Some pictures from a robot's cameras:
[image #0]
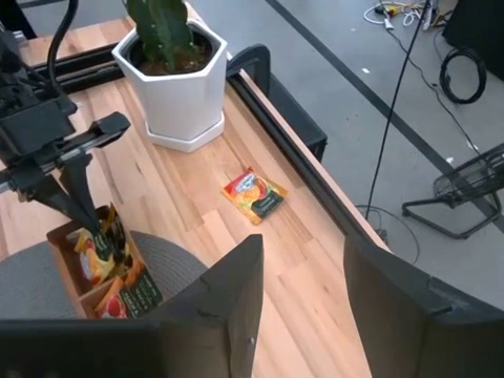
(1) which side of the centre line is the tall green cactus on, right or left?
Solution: Left
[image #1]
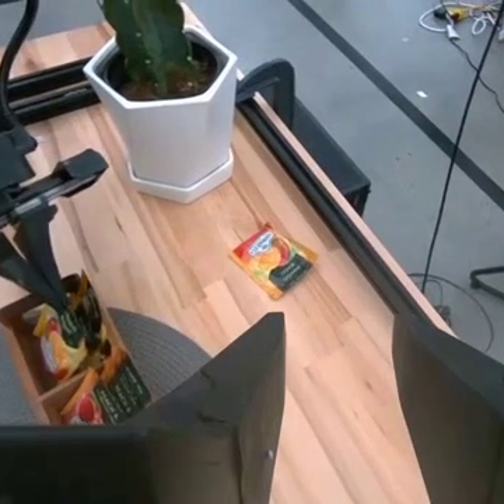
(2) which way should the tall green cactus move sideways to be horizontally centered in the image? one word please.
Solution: Right
